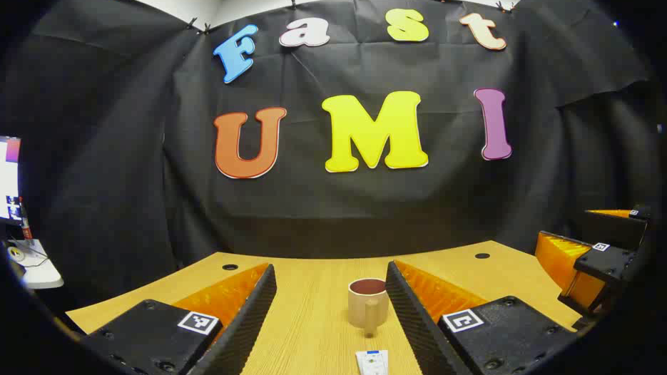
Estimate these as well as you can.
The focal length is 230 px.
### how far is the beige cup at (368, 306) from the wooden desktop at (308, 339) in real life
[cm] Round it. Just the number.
13

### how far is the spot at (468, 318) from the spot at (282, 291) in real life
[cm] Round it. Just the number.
53

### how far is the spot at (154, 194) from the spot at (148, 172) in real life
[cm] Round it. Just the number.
10

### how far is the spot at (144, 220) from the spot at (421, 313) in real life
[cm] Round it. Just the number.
90

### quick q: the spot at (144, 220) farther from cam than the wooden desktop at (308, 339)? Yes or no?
yes

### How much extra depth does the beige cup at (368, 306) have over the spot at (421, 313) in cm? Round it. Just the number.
23

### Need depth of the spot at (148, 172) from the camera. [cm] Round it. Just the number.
64

